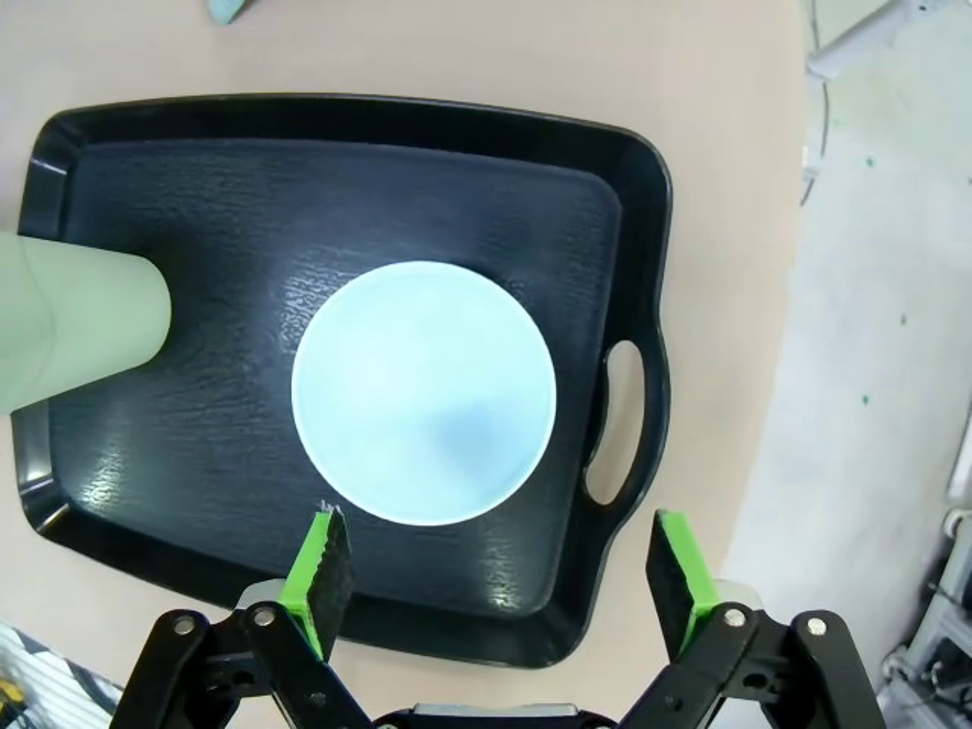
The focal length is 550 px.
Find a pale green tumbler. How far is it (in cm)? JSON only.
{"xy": [85, 312], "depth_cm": 20.3}
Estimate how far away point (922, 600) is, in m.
1.283
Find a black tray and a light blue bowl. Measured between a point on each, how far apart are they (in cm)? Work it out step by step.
Black tray: pixel (167, 470), depth ~ 29.3 cm
Light blue bowl: pixel (422, 386), depth ~ 23.4 cm
Gap across the image ~ 17.7 cm
Depth gap = 29.3 - 23.4 = 5.9 cm
Straight-line distance = sqrt(gap across the image**2 + depth gap**2) = sqrt(17.7**2 + 5.9**2) = 18.7 cm
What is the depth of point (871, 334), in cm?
117.4
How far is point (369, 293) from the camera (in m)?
0.222
